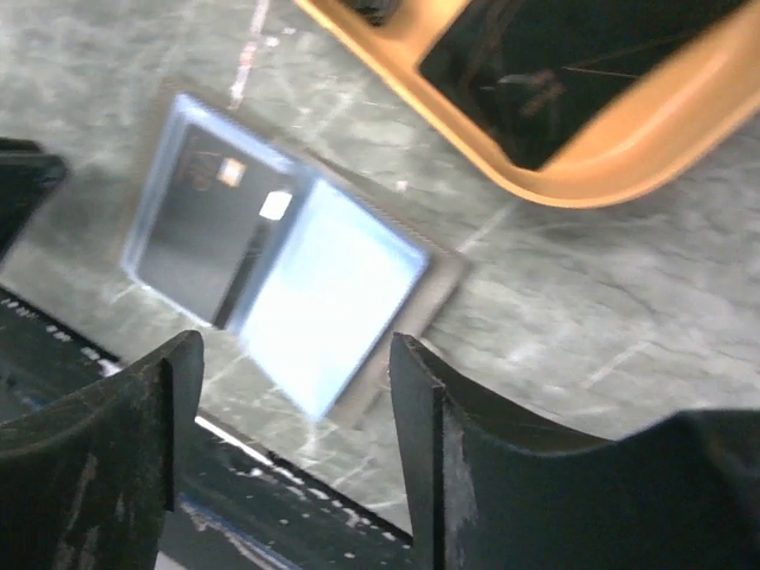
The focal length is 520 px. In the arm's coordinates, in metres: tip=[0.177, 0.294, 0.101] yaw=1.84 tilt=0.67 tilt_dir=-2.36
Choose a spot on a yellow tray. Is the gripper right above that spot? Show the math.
Yellow tray: at (696, 97)
Going straight down, the gripper lands at: (373, 272)
Gap right in the picture ≈ 0.107 m
Gap up in the picture ≈ 0.070 m
Picture right, in the arm's axes = (cos(yaw), sin(yaw)) = (cos(1.84), sin(1.84)) = (-0.266, 0.964)
Picture up, in the arm's axes = (-sin(yaw), cos(yaw)) = (-0.964, -0.266)
Move = gap right × picture right + gap up × picture up = 0.107 × (-0.266, 0.964) + 0.070 × (-0.964, -0.266) = (-0.096, 0.085) m
Goal = tip + move = (0.177, 0.294) + (-0.096, 0.085) = (0.081, 0.379) m
Length of the move = √((-0.096)² + 0.085²) = 0.128 m
Lined up (within 0.02 m)? 0.128 ≥ 0.02, so no
